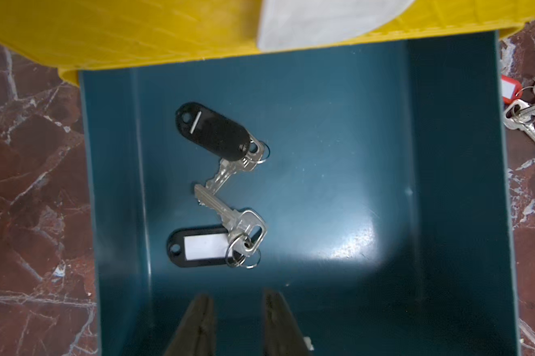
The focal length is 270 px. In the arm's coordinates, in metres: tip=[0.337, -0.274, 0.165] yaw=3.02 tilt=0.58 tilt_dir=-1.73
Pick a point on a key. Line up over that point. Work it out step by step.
Key: at (516, 122)
Spot straight below the gripper: (235, 253)
Offset right in the picture ≈ 0.267 m
Offset up in the picture ≈ 0.093 m
Picture right, in the arm's axes = (cos(yaw), sin(yaw)) = (cos(3.02), sin(3.02)) = (-0.993, 0.121)
Picture up, in the arm's axes = (-sin(yaw), cos(yaw)) = (-0.121, -0.993)
Move = offset right × picture right + offset up × picture up = 0.267 × (-0.993, 0.121) + 0.093 × (-0.121, -0.993) = (-0.276, -0.060) m
Goal = tip + move = (0.337, -0.274) + (-0.276, -0.060) = (0.061, -0.334) m
Distance to move = √((-0.276)² + (-0.060)²) = 0.282 m
Already lined up (within 0.02 m)? 0.282 ≥ 0.02, so no
